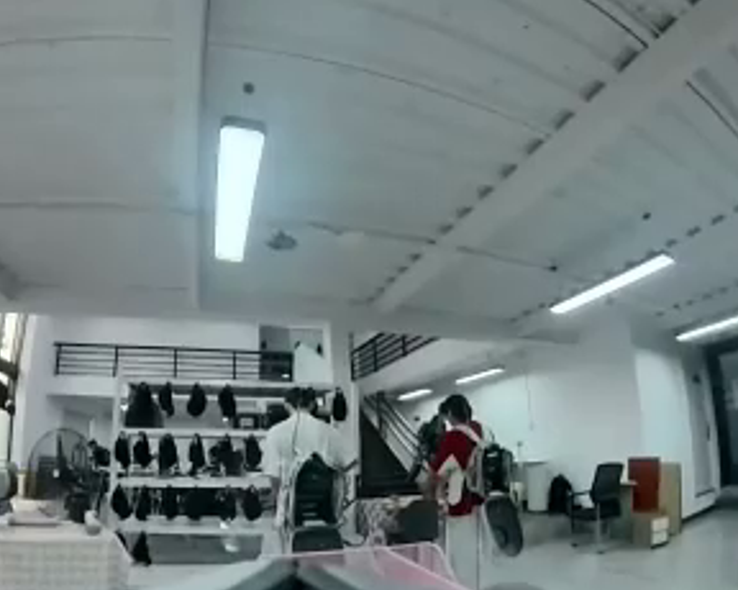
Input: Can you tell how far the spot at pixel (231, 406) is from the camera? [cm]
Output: 289.4cm or so.
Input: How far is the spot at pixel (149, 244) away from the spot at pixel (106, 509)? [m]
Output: The distance is about 2.106m.
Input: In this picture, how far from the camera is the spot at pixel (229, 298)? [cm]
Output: The camera is 370.1cm from the spot at pixel (229, 298).
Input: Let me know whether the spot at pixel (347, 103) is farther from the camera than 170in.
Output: No
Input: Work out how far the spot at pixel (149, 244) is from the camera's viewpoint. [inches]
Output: I'd say 108.6in.
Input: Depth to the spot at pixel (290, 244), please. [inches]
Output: I'd estimate 93.4in.
